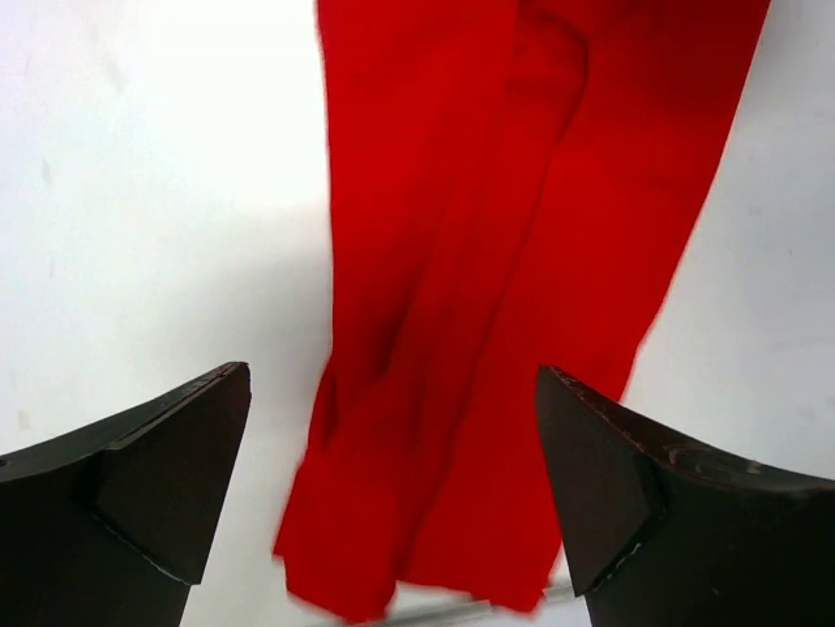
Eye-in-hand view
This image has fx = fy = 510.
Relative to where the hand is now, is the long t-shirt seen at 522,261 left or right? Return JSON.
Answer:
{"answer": "right"}
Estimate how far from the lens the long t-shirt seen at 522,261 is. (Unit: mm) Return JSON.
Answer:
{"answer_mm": 293}
